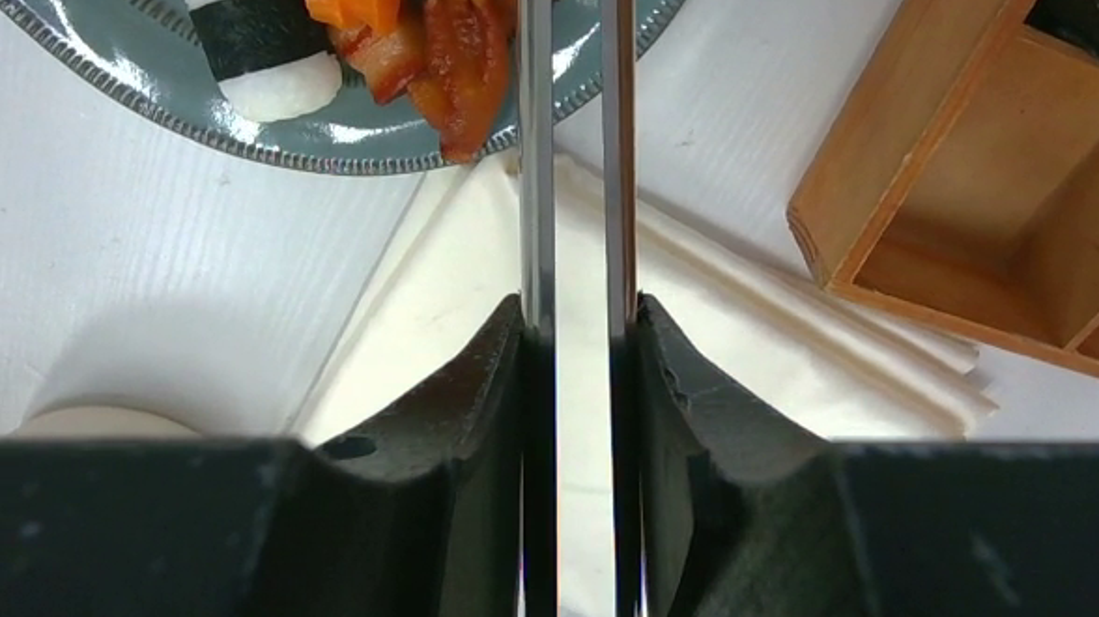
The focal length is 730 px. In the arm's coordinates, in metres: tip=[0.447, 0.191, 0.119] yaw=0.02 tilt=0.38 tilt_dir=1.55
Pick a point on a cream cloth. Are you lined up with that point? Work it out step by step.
Cream cloth: at (842, 369)
Spot straight below the gripper: (578, 117)
Offset right in the image ≈ 0.098 m
Offset up in the image ≈ -0.093 m
Image right, in the arm's axes = (cos(yaw), sin(yaw)) = (cos(0.02), sin(0.02)) = (1.000, 0.020)
Image up, in the arm's axes = (-sin(yaw), cos(yaw)) = (-0.020, 1.000)
Move = offset right · image right + offset up · image up = 0.098 · (1.000, 0.020) + (-0.093) · (-0.020, 1.000) = (0.100, -0.091) m
Goal = tip + move = (0.447, 0.191) + (0.100, -0.091) = (0.547, 0.100) m
Distance to move = √(0.100² + (-0.091)²) = 0.135 m
Lined up (within 0.02 m)? 0.135 ≥ 0.02, so no
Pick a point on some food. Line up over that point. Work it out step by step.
Food: at (273, 64)
Spot straight below the gripper: (578, 117)
Offset right in the image ≈ -0.079 m
Offset up in the image ≈ 0.031 m
Image right, in the arm's axes = (cos(yaw), sin(yaw)) = (cos(0.02), sin(0.02)) = (1.000, 0.020)
Image up, in the arm's axes = (-sin(yaw), cos(yaw)) = (-0.020, 1.000)
Move = offset right · image right + offset up · image up = -0.079 · (1.000, 0.020) + 0.031 · (-0.020, 1.000) = (-0.080, 0.029) m
Goal = tip + move = (0.447, 0.191) + (-0.080, 0.029) = (0.367, 0.220) m
Distance to move = √((-0.080)² + 0.029²) = 0.085 m
Already lined up (within 0.02 m)? 0.085 ≥ 0.02, so no
